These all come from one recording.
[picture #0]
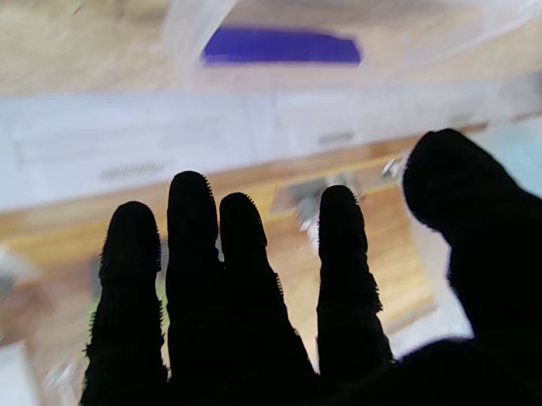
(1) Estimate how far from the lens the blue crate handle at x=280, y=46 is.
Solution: 303 mm
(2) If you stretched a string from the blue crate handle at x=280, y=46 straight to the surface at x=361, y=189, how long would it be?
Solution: 345 mm
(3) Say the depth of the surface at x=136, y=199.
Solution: 423 mm
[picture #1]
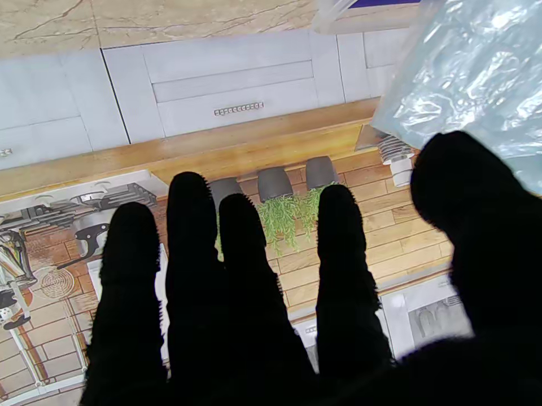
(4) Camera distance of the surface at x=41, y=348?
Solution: 443 mm
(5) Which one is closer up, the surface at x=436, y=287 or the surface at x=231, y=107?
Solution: The surface at x=231, y=107
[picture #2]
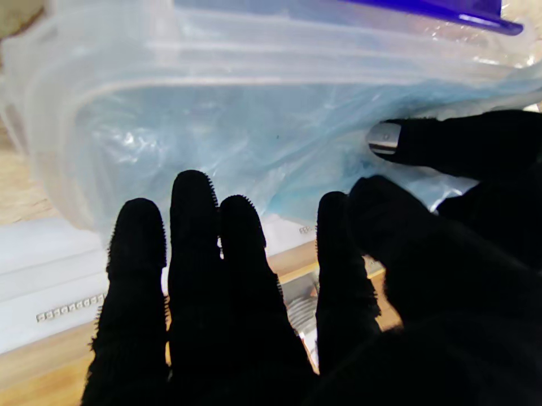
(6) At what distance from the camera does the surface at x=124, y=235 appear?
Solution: 99 mm
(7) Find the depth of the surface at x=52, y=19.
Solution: 108 mm
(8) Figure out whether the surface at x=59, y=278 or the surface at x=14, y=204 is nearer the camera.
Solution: The surface at x=14, y=204
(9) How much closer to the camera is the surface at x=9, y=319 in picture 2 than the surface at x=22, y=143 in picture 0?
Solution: 48 mm
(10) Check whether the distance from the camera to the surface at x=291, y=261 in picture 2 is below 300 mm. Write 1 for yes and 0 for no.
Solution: 0
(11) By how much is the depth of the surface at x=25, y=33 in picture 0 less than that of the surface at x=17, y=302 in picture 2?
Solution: 96 mm
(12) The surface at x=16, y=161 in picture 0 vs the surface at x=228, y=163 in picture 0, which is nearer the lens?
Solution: The surface at x=16, y=161 in picture 0
